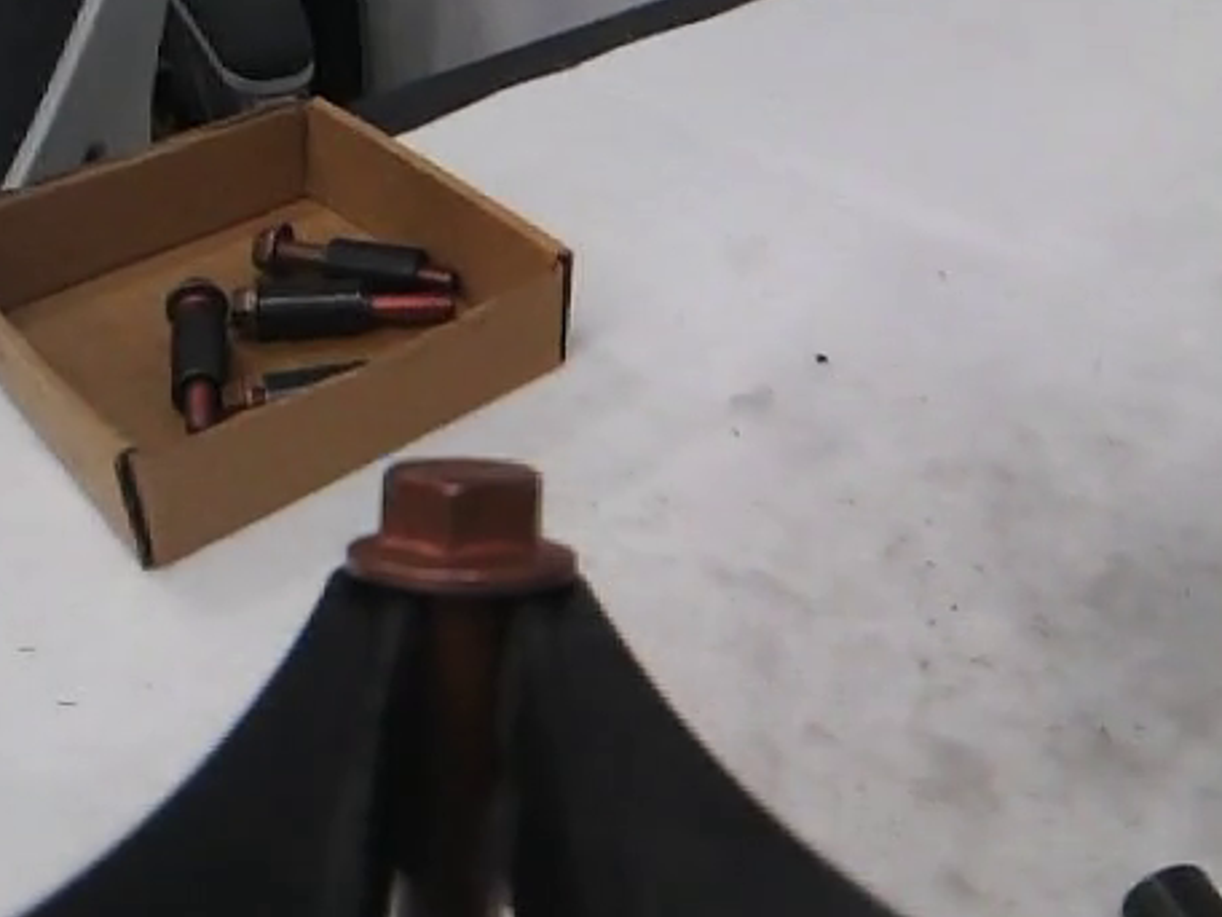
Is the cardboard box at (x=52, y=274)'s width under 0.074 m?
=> no
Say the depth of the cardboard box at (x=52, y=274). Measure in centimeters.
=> approx. 47 cm
